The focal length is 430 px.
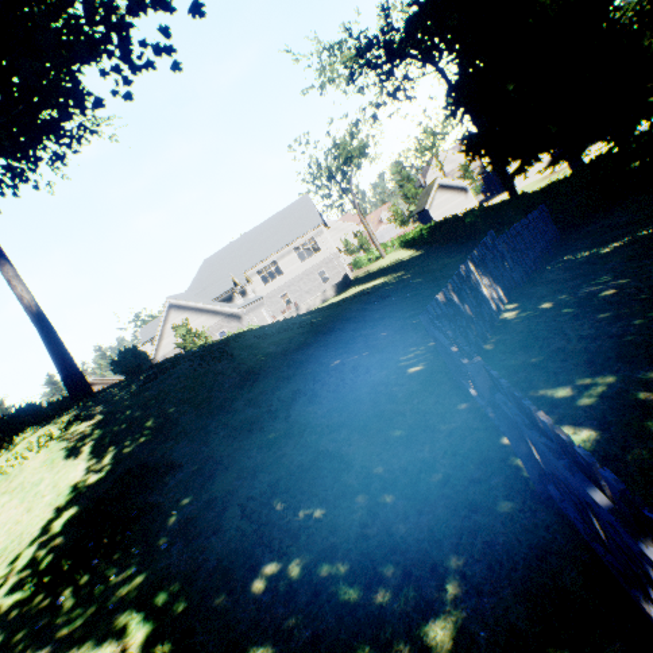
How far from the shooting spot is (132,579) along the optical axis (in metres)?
4.95

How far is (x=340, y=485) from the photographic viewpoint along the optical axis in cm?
485

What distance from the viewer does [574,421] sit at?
13.6ft

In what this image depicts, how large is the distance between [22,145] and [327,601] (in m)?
18.3

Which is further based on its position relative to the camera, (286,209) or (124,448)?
(286,209)

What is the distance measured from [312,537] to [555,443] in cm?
291

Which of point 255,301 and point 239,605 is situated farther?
point 255,301

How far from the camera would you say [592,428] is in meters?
3.95

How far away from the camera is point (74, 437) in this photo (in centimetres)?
1099

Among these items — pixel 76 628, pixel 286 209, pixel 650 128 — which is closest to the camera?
pixel 76 628

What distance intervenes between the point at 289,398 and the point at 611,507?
7.19 metres

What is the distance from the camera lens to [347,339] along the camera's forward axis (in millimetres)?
11624

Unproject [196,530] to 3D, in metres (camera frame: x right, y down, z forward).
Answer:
(-1.59, 2.49, 5.22)

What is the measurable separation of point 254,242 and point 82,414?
4103 cm

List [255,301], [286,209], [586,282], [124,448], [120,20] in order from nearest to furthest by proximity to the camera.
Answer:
[586,282] < [124,448] < [120,20] < [255,301] < [286,209]

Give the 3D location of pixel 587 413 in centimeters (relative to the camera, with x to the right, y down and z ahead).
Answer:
(250, 84, 417)

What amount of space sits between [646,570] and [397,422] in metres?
3.98

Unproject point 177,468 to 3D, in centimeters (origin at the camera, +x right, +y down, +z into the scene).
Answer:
(-266, 255, 765)

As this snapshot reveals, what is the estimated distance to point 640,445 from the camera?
3.52 meters

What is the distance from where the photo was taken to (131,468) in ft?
26.9

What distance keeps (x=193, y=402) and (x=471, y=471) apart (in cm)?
797

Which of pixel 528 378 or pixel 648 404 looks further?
pixel 528 378

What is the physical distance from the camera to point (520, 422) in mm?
2642
